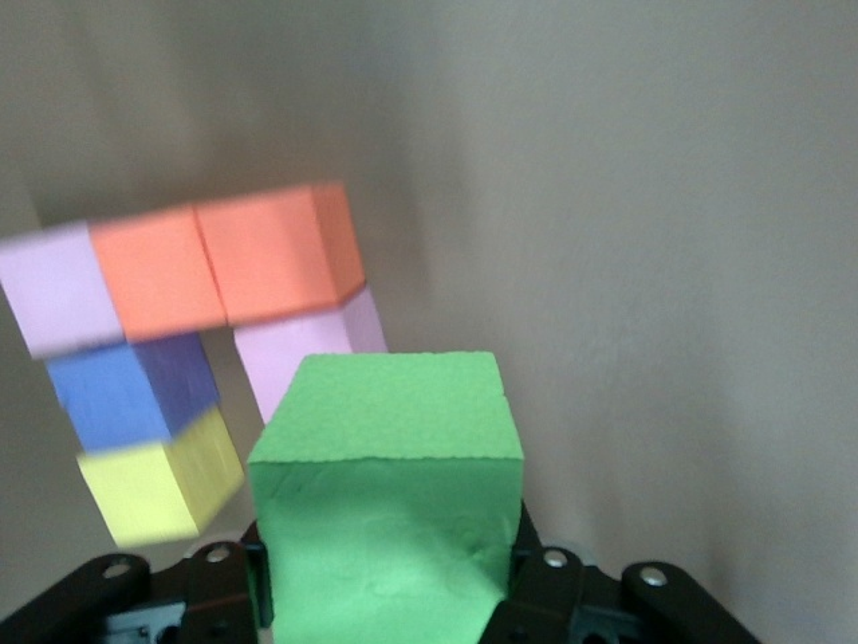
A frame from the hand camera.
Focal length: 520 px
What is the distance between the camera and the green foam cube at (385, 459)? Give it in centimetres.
~11.1 centimetres.
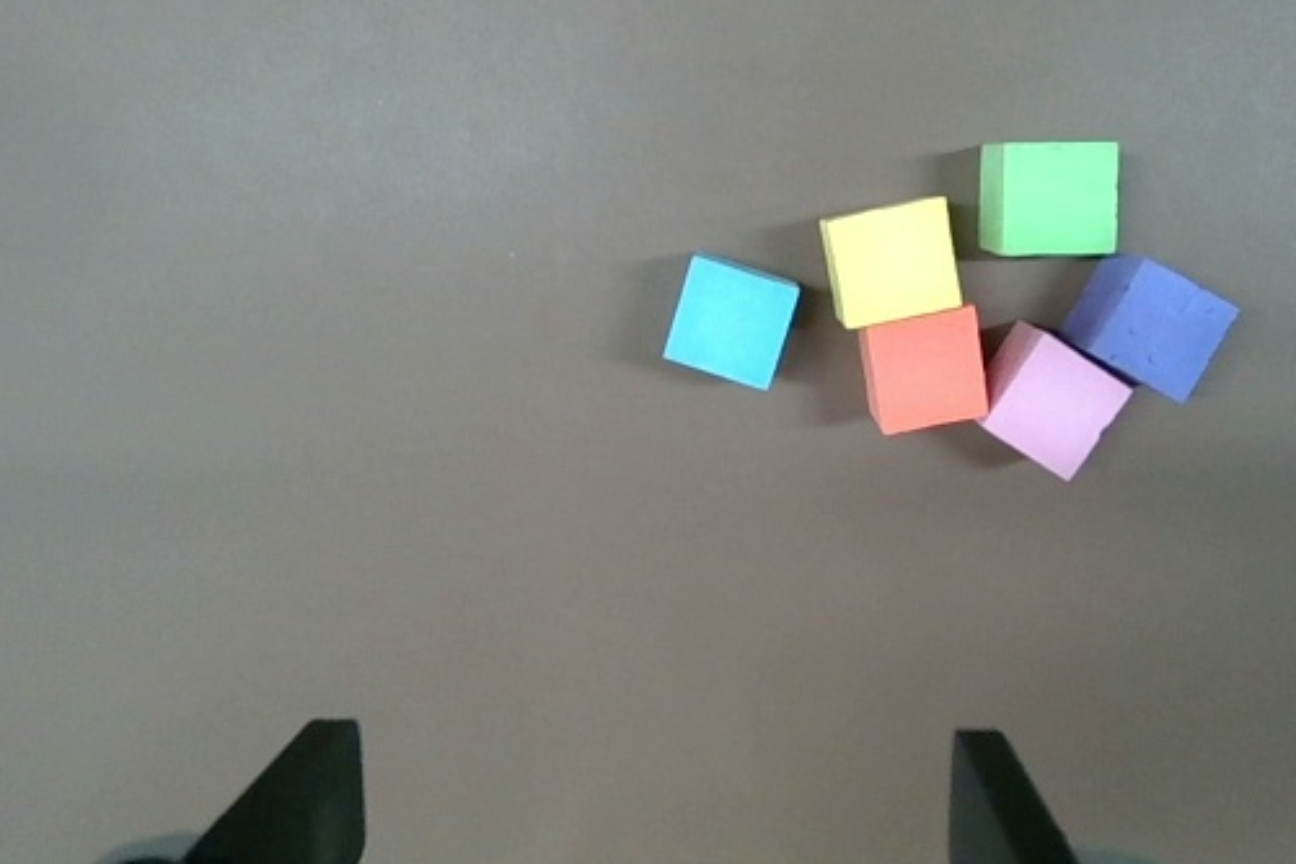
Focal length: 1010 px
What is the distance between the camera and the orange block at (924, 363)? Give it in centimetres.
~55.2 centimetres.
